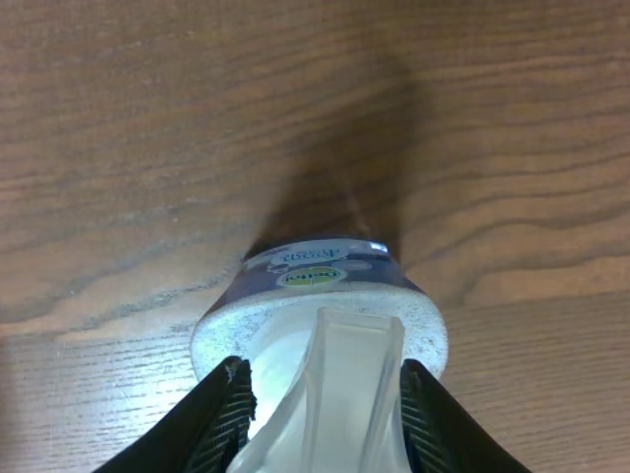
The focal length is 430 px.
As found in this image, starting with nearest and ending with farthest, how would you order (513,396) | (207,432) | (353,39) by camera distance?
1. (207,432)
2. (353,39)
3. (513,396)

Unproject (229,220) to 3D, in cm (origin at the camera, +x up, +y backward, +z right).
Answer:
(0.8, -22.4, -4.4)

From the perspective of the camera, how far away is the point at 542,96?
0.213 m

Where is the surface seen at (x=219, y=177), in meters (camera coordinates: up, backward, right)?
(0.030, -0.221, -0.049)

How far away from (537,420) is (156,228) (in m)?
0.235

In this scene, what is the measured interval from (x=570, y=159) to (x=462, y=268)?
77 millimetres

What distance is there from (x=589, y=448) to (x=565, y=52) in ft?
0.711

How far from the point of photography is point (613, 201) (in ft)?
0.725

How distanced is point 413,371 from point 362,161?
5.76 inches

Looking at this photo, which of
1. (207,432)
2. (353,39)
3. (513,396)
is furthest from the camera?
(513,396)

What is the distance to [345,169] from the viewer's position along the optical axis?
21.9 centimetres

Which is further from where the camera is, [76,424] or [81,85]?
[76,424]

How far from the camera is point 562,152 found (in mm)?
217

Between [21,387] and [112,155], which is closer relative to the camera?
[112,155]

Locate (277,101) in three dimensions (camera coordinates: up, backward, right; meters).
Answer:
(0.067, -0.214, -0.018)

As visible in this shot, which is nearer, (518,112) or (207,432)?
(207,432)

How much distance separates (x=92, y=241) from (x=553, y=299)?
0.246m

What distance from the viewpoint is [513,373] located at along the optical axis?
9.31 inches

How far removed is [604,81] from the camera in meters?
0.211

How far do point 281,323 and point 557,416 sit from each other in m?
0.201

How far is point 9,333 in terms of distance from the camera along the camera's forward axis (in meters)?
0.236

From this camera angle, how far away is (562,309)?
0.230 metres

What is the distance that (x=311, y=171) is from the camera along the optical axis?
0.721 feet
